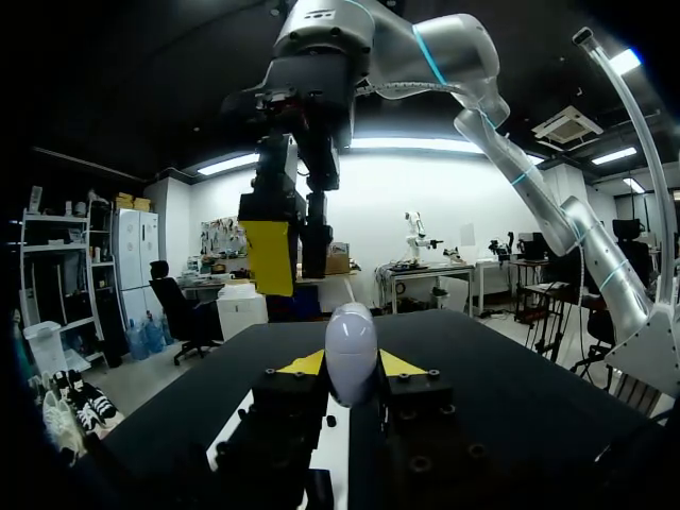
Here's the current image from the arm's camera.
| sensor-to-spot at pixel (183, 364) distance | 1.66 m |
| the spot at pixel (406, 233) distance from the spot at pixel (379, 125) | 1.64 m |
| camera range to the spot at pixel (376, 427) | 0.22 m |
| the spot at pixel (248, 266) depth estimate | 3.09 m |
